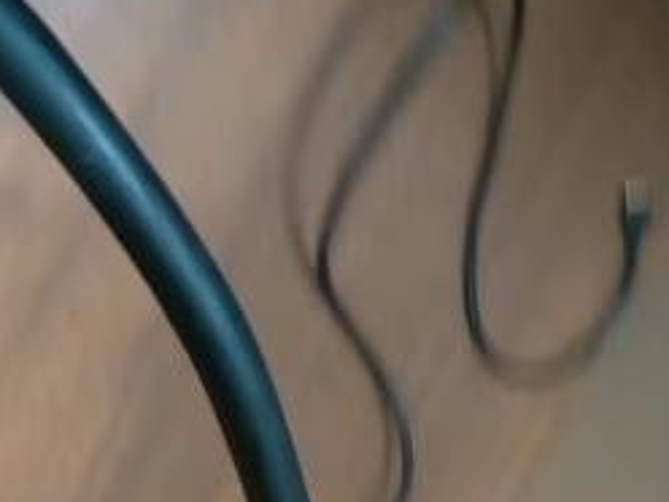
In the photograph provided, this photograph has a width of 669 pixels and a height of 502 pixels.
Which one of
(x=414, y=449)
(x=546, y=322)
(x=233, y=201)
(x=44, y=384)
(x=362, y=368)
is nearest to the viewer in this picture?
(x=44, y=384)

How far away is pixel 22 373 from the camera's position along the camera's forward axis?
347mm

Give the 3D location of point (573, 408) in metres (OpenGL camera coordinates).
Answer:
(0.146, -0.097, -0.539)

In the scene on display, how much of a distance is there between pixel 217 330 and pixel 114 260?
295 millimetres

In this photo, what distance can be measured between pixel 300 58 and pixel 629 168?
235mm

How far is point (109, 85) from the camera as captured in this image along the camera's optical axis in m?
0.34

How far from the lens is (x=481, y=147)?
451 mm

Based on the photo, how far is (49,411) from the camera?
0.36 meters

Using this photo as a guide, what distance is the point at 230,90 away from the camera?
366 millimetres

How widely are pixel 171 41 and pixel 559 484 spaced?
1.138 ft

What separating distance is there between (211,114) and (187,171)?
1.01 inches

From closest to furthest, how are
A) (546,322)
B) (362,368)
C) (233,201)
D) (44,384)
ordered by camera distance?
(44,384) → (233,201) → (362,368) → (546,322)

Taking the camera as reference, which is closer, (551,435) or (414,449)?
(414,449)

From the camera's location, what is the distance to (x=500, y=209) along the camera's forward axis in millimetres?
470

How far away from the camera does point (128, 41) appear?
33.7 centimetres

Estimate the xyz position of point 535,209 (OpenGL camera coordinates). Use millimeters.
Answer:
(110, 23, -485)

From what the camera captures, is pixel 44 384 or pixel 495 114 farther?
pixel 495 114

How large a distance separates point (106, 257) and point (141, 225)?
29.4cm

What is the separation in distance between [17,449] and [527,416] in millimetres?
302

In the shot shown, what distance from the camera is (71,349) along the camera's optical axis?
0.36 meters

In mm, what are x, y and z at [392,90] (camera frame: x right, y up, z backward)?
(27, 74, -412)

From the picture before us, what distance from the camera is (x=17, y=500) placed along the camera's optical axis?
1.182 feet

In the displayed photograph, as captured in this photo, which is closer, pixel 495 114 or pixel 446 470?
pixel 495 114
